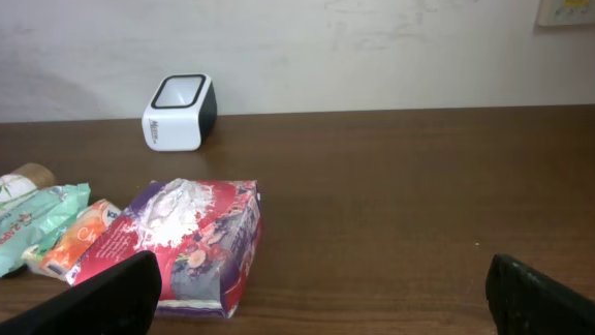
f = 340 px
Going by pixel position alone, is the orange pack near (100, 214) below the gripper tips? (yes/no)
No.

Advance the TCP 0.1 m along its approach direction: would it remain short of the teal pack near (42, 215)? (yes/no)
Yes.

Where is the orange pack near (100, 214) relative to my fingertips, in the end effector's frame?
Left by 0.210 m, down by 0.117 m, forward by 0.187 m.

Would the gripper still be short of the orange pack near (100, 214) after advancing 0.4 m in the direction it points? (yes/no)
No.

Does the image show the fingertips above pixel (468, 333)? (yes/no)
Yes.

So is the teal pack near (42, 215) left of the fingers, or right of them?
left

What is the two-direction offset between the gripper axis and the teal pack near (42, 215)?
Left by 0.286 m, down by 0.133 m.

